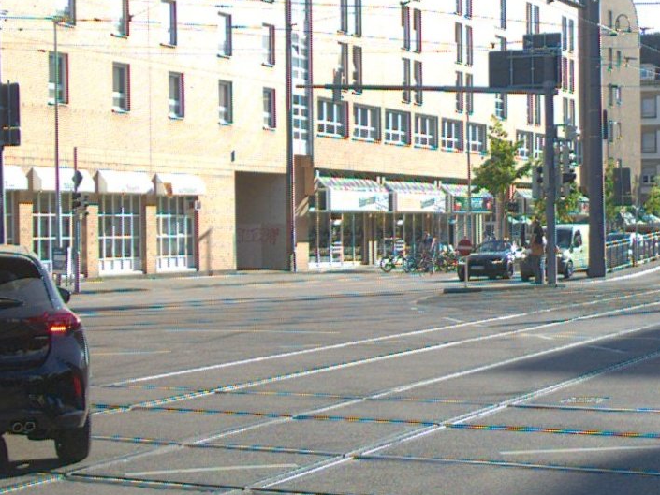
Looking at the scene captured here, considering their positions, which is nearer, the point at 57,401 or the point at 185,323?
the point at 57,401

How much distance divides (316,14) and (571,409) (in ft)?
203

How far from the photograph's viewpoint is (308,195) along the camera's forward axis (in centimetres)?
7387

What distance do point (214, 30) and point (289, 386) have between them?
171 feet

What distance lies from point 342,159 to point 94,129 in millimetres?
22611

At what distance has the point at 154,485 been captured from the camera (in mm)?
8730

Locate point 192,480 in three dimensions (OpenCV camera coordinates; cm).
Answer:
(-79, 129, 886)

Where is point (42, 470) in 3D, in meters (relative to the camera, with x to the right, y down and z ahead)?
(-1.75, 1.30, 9.47)

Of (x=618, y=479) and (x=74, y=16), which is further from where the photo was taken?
(x=74, y=16)

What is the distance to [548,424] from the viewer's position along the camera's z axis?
11.1 meters

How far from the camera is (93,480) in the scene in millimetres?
8917

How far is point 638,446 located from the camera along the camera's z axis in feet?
32.5

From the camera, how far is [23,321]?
976 cm

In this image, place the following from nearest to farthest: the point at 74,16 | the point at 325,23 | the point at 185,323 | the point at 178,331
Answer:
the point at 178,331, the point at 185,323, the point at 74,16, the point at 325,23

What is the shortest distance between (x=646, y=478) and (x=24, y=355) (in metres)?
3.92

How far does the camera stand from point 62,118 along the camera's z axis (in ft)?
181

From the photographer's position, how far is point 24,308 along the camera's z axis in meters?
9.77

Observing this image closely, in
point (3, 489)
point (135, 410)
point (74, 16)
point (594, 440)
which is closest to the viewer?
point (3, 489)

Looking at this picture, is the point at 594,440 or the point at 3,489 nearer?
the point at 3,489

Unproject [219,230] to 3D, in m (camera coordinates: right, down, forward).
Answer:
(-4.68, -0.67, 64.99)

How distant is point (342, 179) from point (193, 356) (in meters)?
57.6

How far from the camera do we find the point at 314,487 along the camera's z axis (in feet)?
28.0

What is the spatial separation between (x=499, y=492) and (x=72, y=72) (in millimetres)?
49138
